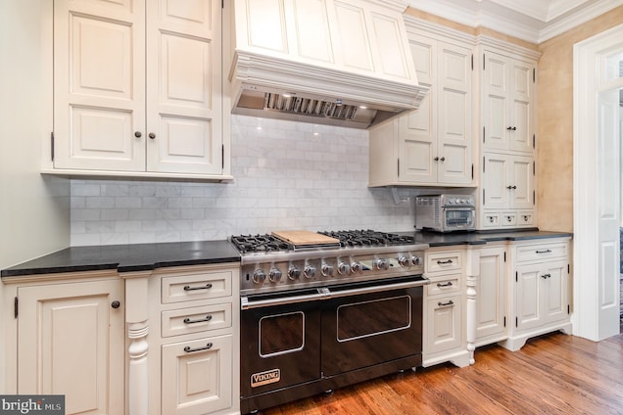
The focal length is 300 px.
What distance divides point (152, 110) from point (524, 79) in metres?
3.41

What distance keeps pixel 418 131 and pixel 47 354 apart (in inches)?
108

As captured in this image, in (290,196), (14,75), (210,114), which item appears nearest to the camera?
(14,75)

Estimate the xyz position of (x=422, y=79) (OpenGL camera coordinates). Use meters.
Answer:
(0.94, 1.08, -2.56)

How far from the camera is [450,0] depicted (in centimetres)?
261

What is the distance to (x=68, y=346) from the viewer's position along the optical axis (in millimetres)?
1379

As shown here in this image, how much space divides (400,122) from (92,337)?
2463 millimetres

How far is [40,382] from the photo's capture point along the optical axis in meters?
1.34

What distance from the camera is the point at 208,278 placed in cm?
157

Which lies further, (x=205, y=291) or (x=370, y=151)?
(x=370, y=151)

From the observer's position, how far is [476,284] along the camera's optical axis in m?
2.36

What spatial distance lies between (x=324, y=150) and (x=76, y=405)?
7.25 feet

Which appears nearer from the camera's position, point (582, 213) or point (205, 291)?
point (205, 291)

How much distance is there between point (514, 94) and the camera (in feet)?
9.78

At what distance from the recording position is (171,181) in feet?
6.94

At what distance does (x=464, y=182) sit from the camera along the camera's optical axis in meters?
2.77

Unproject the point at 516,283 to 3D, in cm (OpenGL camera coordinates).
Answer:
(172, -64, -253)

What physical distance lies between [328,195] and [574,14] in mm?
2825

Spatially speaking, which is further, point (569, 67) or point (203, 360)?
point (569, 67)

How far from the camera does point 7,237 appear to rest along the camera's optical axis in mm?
1280

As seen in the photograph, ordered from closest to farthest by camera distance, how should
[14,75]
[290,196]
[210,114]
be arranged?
[14,75] < [210,114] < [290,196]

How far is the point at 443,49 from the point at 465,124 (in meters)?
0.69

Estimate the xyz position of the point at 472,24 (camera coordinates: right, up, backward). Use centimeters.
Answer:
(149, 168, -279)
